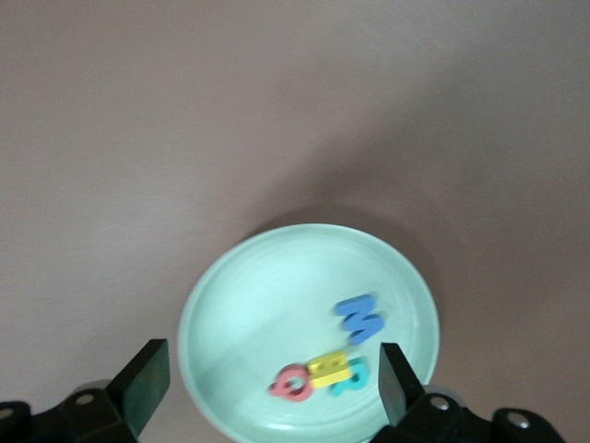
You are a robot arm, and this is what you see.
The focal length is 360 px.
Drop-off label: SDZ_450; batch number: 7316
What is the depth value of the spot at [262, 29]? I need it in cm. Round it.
25 centimeters.
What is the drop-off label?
SDZ_450
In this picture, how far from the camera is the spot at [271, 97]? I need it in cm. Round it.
26 centimeters.
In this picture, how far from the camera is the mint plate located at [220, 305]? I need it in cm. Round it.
28 centimeters.
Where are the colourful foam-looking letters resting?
They are on a round mint green plate.
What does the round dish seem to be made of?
Smooth plastic, it seems
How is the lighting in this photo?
The lighting is dim and soft, with a shadow falling across the upper right of the surface.
